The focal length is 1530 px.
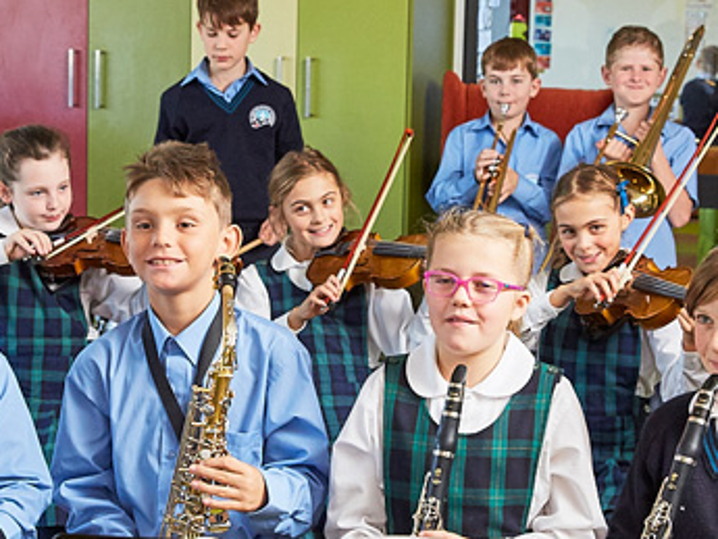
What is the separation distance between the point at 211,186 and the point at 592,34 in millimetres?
3197

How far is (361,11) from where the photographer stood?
5.13 metres

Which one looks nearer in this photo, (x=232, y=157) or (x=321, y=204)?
(x=321, y=204)

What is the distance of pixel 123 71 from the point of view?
5.41m

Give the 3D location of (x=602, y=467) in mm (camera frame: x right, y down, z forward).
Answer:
(487, 396, 3117)

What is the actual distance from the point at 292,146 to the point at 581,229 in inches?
54.5

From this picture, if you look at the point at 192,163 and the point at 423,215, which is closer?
the point at 192,163

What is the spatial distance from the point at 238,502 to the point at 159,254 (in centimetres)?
55

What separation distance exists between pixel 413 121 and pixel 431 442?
301 centimetres

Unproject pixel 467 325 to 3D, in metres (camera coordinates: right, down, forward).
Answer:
(0.16, 0.08, 2.34)

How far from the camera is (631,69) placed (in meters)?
4.49

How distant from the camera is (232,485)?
2150 mm

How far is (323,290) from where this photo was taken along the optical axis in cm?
315

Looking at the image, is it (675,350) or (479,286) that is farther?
(675,350)

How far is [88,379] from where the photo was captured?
250cm

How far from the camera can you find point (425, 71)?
17.5ft

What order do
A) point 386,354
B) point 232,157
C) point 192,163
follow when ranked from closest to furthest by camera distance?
point 192,163 → point 386,354 → point 232,157

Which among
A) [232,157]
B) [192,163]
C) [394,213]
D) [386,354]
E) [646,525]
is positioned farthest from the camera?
[394,213]

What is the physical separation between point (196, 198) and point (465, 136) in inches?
85.1

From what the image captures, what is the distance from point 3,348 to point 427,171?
247 centimetres

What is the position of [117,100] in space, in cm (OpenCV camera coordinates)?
(-86, -60, 543)

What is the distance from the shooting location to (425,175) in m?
5.48

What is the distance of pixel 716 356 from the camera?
7.10 feet
